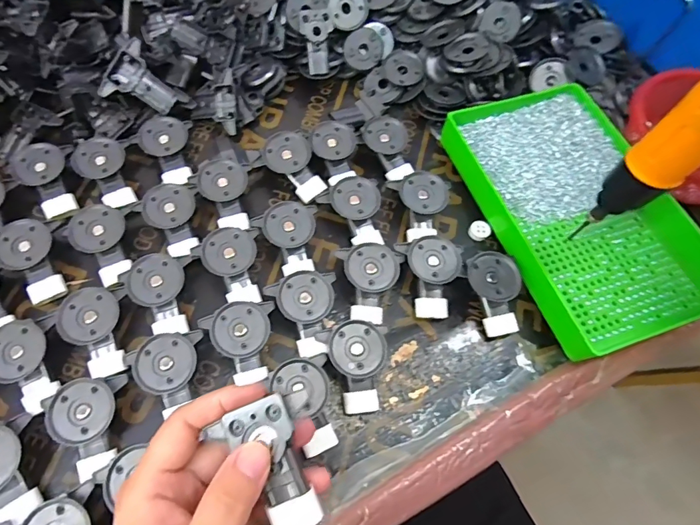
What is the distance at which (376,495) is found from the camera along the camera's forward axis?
0.309 m

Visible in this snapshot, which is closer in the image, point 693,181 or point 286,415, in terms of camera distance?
point 286,415

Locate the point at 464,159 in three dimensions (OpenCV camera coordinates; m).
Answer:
(0.104, -0.096, 0.418)

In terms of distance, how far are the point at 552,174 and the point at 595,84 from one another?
5.23 inches

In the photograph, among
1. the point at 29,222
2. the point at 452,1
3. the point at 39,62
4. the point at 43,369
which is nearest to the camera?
the point at 43,369

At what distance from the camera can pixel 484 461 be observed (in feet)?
1.094

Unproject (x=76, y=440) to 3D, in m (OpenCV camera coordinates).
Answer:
(-0.185, 0.120, 0.274)

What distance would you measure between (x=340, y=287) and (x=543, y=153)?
24.0cm

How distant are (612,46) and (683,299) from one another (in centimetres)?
27.3

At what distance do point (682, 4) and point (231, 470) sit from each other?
0.605m

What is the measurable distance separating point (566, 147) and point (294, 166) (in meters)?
0.262

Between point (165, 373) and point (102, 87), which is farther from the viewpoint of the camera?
point (102, 87)

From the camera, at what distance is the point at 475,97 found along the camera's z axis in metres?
0.452

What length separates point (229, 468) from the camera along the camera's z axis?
0.647ft

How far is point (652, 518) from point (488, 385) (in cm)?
84.7

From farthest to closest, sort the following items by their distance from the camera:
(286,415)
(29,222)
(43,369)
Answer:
(29,222) > (43,369) > (286,415)

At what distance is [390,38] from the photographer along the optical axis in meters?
0.468

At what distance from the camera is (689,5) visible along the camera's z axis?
18.84 inches

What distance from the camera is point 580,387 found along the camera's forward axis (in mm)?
369

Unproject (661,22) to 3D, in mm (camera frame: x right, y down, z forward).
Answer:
(336, -261, 512)

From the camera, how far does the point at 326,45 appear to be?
446 mm

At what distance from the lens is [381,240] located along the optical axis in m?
0.390

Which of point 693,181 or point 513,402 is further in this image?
point 693,181
